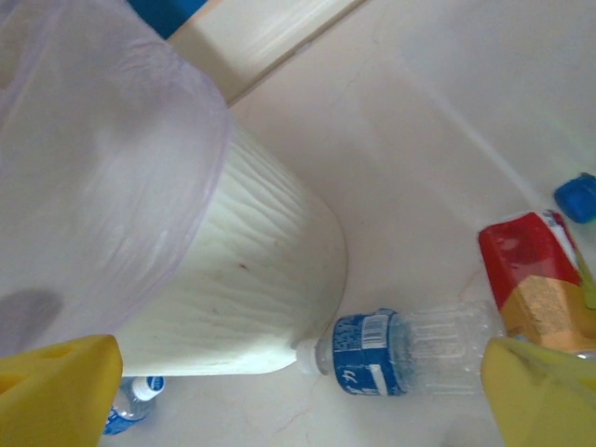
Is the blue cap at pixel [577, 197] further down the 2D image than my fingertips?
no
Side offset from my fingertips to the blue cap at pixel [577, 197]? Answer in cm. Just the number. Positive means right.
18.6
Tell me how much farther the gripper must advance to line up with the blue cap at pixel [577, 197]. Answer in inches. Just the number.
6.2
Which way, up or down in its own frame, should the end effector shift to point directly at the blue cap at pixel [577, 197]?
down
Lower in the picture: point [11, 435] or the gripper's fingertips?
point [11, 435]
